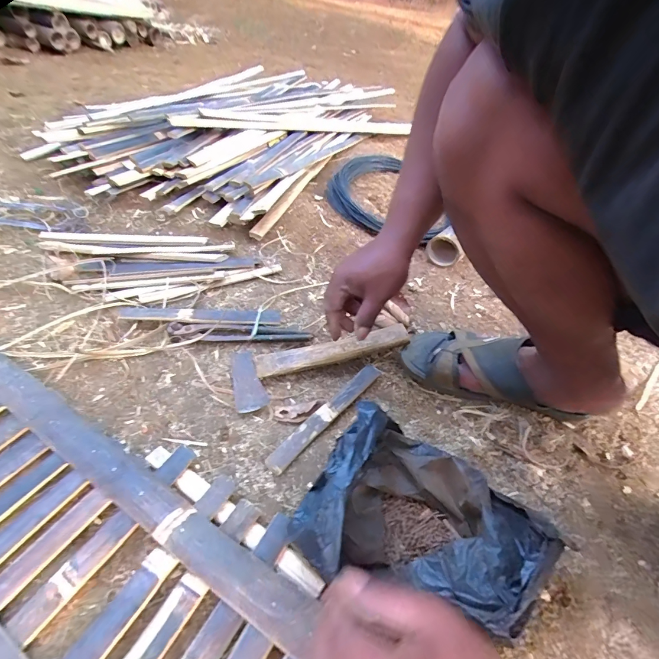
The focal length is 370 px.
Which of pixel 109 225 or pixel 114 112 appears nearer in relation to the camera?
pixel 109 225

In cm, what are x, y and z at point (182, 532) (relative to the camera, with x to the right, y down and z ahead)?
(-14.8, 20.3, 37.6)

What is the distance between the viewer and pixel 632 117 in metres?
0.179

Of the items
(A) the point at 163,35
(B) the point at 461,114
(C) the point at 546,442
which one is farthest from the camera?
(A) the point at 163,35

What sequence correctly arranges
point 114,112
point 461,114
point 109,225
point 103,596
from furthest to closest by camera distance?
point 114,112, point 109,225, point 103,596, point 461,114

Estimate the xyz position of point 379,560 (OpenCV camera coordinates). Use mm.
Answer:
(51, 237, 389)

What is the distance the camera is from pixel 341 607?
0.242 meters

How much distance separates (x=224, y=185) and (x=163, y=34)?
208.2 centimetres

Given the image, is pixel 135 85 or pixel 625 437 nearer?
pixel 625 437

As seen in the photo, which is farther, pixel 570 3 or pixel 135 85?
pixel 135 85

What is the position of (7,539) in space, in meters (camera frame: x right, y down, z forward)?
(-0.313, 0.205, 0.363)

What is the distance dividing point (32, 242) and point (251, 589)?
718 millimetres

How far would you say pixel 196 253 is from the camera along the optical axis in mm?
672

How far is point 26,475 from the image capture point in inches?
16.09

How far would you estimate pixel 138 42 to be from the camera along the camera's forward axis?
1967 millimetres

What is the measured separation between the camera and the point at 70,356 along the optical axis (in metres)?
0.526

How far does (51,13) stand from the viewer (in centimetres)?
144.2

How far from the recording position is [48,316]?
581 millimetres

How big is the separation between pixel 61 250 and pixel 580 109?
0.786m

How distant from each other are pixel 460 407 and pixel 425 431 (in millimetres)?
65

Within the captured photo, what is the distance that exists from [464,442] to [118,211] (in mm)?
782

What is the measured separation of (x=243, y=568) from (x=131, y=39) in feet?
8.283

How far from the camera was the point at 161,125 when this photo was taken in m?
0.919
